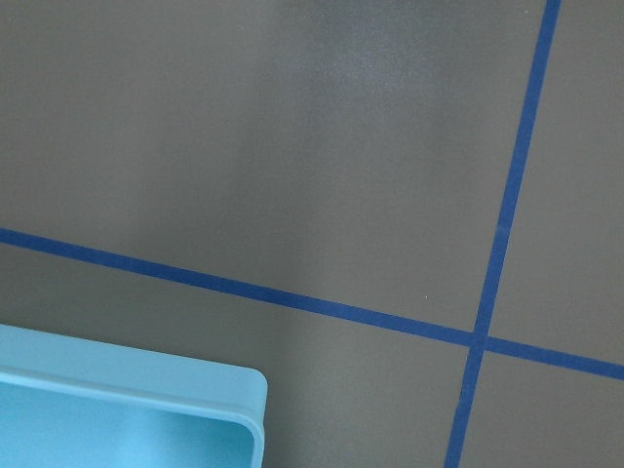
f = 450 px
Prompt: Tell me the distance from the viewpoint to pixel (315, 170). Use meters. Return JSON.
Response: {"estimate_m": 0.313}

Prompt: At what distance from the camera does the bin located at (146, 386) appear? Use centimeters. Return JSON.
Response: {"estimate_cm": 22.8}

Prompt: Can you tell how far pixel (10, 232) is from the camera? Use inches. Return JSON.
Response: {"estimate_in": 12.4}

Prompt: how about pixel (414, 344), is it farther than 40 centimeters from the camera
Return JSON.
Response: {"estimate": false}

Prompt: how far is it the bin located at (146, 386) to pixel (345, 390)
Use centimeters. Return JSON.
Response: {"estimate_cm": 14.1}

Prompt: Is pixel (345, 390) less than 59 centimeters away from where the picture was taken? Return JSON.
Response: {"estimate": true}

